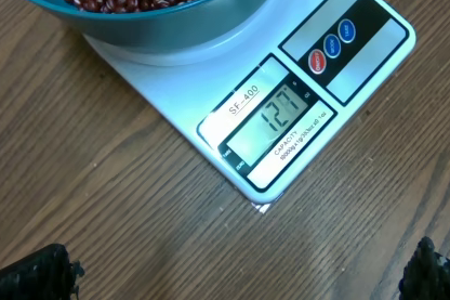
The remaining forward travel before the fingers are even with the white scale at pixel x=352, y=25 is 16.3 centimeters.
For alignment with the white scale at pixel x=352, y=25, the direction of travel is right.
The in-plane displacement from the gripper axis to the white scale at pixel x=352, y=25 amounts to 6.9 centimeters right and 4.0 centimeters up.
